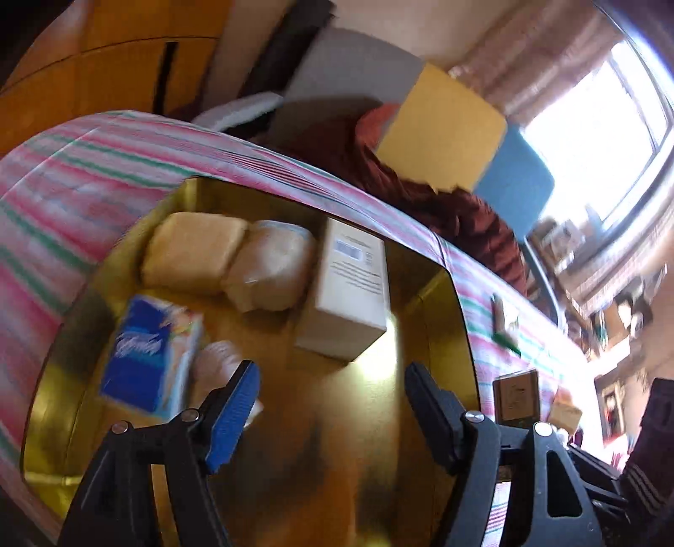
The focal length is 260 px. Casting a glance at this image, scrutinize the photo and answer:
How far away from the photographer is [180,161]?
0.903 ft

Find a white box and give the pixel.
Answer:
[350,295]

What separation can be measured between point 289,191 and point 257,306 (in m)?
0.197

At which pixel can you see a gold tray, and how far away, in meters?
(447,303), 0.237 meters

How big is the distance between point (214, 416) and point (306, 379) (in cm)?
11.3

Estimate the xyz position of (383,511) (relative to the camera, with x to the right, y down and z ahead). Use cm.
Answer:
(3.9, 16.1, 13.7)

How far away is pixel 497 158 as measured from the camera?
0.721 m

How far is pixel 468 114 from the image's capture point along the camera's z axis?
65.2 cm

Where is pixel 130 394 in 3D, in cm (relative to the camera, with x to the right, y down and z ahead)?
(-11.2, 5.7, 10.4)

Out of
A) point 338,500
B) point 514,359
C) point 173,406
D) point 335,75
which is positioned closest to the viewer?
point 173,406

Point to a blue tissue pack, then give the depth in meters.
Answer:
(148, 358), 0.120 meters

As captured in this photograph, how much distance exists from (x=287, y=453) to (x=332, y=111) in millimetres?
915

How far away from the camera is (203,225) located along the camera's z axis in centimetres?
17.5

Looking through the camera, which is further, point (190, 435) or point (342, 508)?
point (342, 508)

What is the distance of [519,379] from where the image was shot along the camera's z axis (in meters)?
0.118

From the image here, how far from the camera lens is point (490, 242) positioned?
568mm

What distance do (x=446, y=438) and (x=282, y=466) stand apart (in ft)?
0.389

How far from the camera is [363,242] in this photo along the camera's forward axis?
0.210 m

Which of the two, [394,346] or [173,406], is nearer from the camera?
[173,406]

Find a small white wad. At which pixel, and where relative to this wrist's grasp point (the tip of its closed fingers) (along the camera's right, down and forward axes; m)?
(215, 362), offset (-0.066, 0.005, 0.005)

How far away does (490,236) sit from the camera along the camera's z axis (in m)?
0.562
